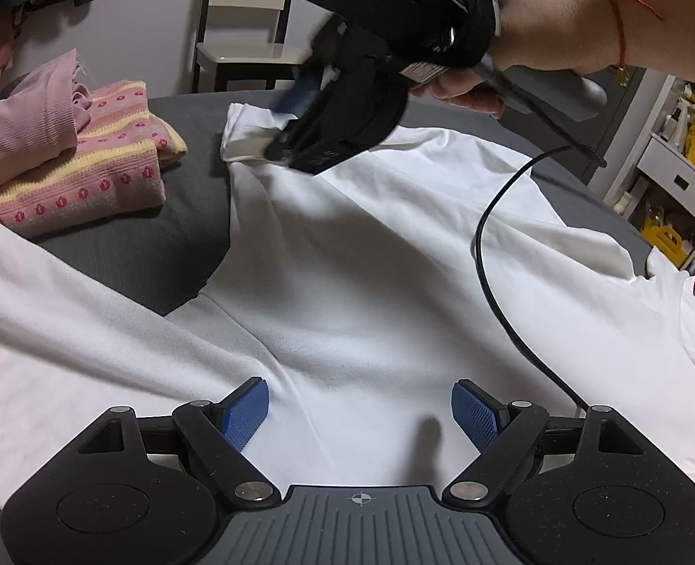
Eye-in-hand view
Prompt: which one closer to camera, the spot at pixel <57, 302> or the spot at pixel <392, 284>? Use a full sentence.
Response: In the depth comparison of the spot at pixel <57, 302> and the spot at pixel <392, 284>, the closer one is the spot at pixel <57, 302>.

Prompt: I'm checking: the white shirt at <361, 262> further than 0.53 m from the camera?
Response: No

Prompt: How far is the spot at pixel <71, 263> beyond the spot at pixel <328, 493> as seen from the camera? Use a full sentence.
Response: How much farther the spot at pixel <71, 263> is than the spot at pixel <328, 493> from the camera: 0.100 m.

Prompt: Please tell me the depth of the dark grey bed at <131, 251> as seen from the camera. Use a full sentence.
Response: The dark grey bed at <131, 251> appears at a camera distance of 0.179 m.

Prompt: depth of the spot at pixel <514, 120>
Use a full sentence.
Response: Along the camera's viewing axis, the spot at pixel <514, 120> is 2.339 m out.

